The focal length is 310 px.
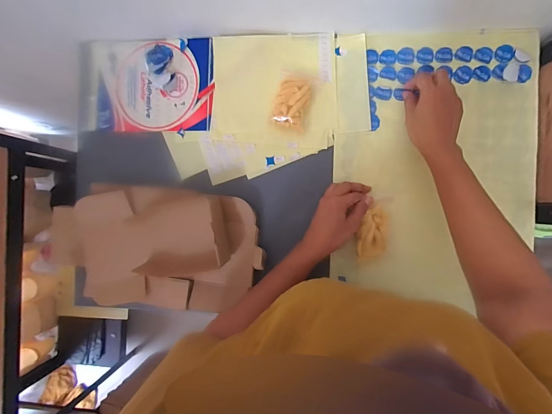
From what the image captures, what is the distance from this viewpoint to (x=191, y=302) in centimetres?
50.9

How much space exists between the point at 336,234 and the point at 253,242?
0.468 ft

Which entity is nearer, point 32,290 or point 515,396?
point 515,396

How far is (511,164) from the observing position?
1.607 feet

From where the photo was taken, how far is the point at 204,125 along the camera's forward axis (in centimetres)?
53.7

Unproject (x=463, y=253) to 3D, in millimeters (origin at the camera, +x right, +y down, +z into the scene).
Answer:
(250, 62, 413)

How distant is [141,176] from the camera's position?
2.450ft

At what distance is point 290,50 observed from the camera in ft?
1.72

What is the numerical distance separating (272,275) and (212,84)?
0.34 metres

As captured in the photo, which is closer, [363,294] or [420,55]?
[363,294]

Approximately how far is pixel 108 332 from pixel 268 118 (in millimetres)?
1101

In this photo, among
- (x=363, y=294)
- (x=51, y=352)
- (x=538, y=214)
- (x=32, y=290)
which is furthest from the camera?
(x=51, y=352)

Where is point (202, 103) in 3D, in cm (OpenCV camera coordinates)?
(-12.8, -18.0, 53.6)

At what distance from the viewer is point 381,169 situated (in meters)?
0.51

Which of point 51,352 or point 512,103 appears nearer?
point 512,103

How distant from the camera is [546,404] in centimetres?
21.9

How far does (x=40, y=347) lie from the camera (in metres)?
1.12

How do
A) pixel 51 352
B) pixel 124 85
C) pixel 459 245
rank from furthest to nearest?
pixel 51 352, pixel 124 85, pixel 459 245

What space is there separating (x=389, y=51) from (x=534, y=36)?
0.22m

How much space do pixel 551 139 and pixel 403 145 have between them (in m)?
0.25

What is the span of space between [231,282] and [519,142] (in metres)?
0.51

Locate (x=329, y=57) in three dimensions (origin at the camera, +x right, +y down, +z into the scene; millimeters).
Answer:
(91, -251, 520)

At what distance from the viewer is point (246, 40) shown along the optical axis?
0.52 m
